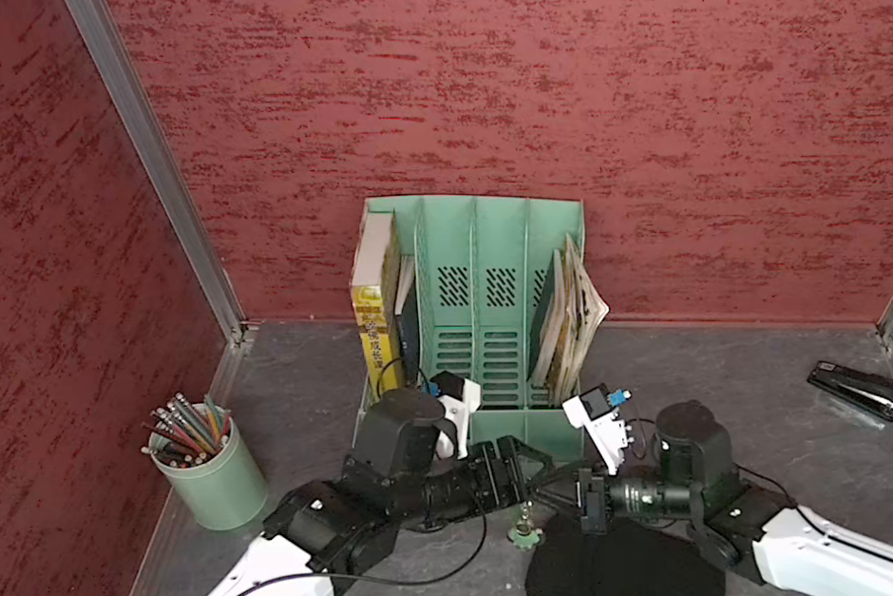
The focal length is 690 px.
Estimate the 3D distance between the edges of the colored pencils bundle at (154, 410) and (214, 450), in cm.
9.0
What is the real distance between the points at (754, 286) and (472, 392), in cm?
69.5
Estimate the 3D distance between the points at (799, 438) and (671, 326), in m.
0.302
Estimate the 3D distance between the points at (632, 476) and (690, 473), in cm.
7.3
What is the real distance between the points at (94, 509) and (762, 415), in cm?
97.3
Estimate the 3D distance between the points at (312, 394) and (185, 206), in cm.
34.4
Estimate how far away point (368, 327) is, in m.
0.950
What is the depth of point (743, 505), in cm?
65.3
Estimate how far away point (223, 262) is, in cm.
116.6
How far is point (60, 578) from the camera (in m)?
0.816
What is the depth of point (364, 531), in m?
0.527
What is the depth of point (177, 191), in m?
1.030
